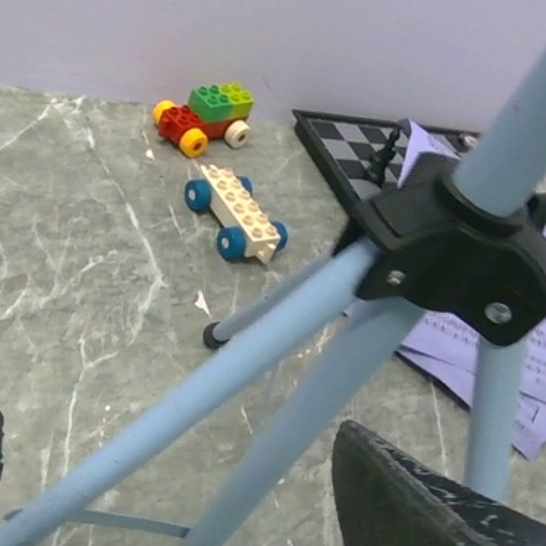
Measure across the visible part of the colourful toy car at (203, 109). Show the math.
Physical size ≈ 5.3 cm
Edge pixels: (198, 87), (210, 140)
Size in pixels = sqrt((210 - 198)^2 + (140 - 87)^2) = 54 px
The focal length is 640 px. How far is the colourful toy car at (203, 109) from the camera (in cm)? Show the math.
Depth = focal length * physical size / size in pixels = 640 * 5.3 / 54 = 62.8 cm
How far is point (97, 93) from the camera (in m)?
0.66
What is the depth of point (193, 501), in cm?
40.7
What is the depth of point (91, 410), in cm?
42.5
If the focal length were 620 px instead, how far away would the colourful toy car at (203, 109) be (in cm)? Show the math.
Depth = focal length * physical size / size in pixels = 620 * 5.3 / 54 = 60.9 cm
